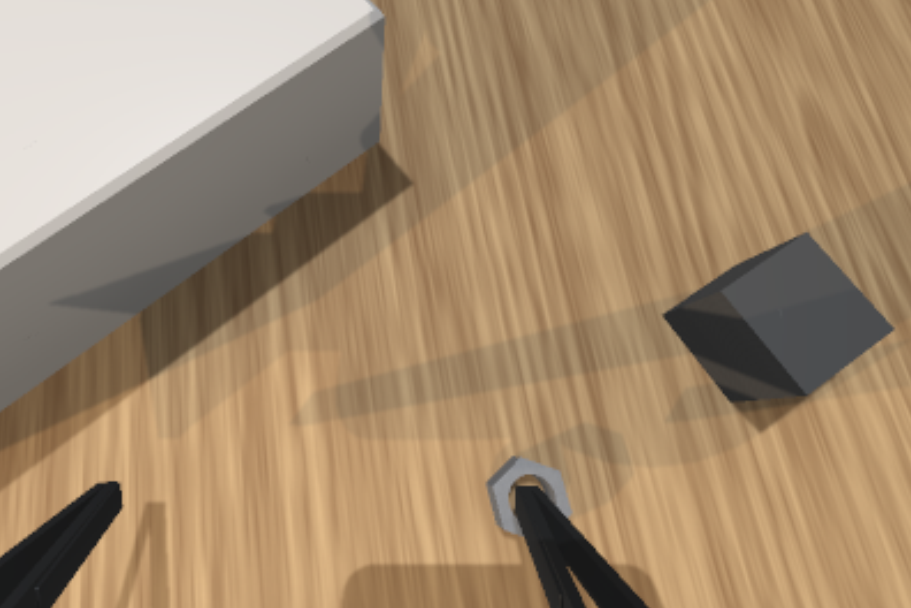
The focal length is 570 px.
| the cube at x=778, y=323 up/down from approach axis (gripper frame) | 2.7 centimetres up. |
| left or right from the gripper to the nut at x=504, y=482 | Right. |
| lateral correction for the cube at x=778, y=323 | Right. |
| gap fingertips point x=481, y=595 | 3.8 centimetres. |
